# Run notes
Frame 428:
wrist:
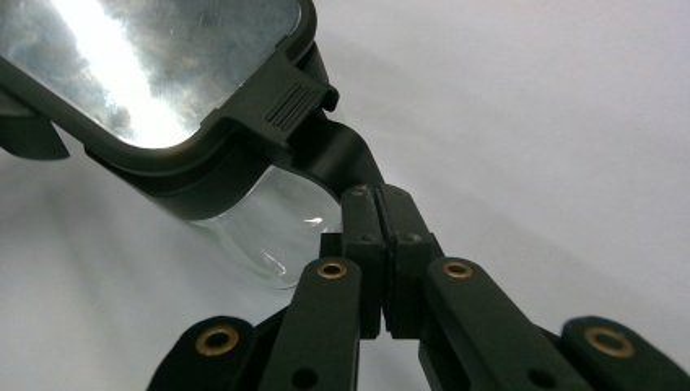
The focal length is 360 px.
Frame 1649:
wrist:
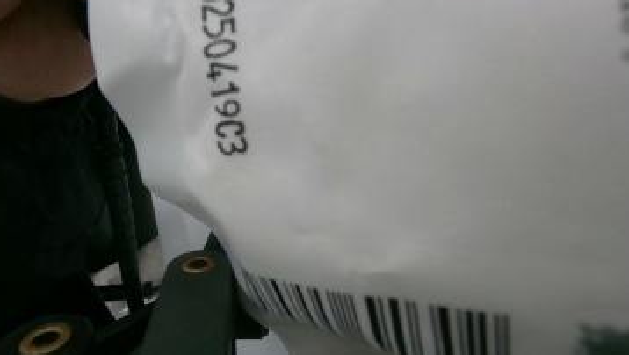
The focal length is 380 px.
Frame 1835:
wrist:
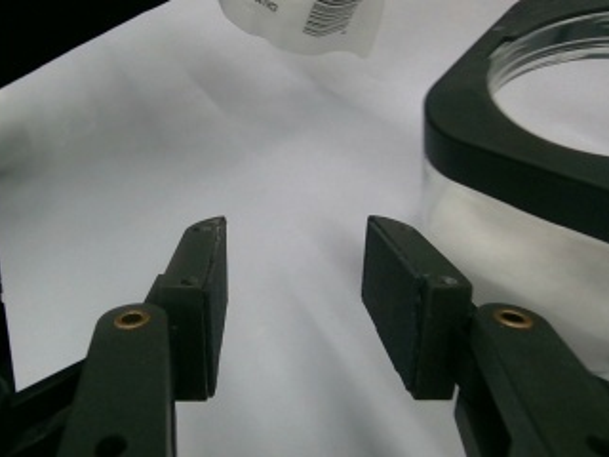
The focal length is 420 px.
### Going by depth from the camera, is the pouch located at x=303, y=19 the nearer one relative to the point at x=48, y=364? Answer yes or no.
no

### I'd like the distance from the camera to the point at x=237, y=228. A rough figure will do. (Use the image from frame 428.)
Around 7 inches.

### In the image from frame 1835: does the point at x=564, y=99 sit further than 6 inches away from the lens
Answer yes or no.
yes

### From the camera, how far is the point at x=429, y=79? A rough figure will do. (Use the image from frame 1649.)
It's 2 inches away.

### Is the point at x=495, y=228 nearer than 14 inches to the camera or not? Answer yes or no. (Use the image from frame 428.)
yes

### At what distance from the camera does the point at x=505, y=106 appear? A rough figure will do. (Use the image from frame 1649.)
Roughly 2 inches from the viewpoint.

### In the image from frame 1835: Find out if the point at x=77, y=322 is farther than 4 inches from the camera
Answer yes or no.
yes

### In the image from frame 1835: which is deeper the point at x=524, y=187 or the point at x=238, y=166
the point at x=238, y=166

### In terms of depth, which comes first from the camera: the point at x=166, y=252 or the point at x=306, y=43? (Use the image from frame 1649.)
the point at x=306, y=43

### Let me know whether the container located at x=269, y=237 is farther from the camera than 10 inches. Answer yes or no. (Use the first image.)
no

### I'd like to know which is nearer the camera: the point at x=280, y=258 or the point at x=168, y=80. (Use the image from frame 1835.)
Pretty sure it's the point at x=280, y=258.

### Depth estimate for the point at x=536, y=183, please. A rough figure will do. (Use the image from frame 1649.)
It's 2 inches away.

